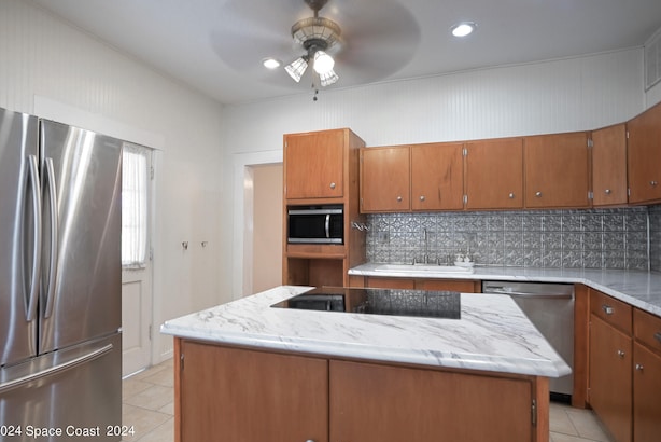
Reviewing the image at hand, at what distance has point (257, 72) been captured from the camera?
3387mm

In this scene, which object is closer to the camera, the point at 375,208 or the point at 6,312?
the point at 6,312

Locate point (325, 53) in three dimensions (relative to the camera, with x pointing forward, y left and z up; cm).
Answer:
(240, 3, 112)

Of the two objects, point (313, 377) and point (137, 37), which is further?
point (137, 37)

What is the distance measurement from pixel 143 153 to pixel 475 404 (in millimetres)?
3303

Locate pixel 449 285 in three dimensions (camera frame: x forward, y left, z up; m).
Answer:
(2.79, -0.92, -0.50)

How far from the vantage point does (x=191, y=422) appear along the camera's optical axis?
1208 millimetres

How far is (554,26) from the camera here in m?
2.65

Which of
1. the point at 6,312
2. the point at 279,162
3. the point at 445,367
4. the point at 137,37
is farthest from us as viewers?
the point at 279,162

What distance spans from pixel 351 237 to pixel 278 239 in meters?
2.92

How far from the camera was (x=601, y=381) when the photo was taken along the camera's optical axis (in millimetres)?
2238

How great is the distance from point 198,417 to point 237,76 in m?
3.12

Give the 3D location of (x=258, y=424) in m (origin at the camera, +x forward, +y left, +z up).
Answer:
(1.13, 0.23, -0.64)

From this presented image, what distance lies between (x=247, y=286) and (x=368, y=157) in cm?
208

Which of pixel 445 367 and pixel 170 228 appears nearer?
pixel 445 367

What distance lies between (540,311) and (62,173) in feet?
10.1

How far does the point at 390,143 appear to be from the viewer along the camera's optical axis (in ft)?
11.9

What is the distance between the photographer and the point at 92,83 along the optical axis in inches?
108

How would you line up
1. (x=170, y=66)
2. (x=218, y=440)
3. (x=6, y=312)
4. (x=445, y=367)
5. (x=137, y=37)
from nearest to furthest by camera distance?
(x=445, y=367)
(x=218, y=440)
(x=6, y=312)
(x=137, y=37)
(x=170, y=66)

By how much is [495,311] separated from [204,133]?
357 centimetres

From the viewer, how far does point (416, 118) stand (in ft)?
11.6

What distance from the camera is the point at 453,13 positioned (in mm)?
2484

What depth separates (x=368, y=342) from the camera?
1.01 metres
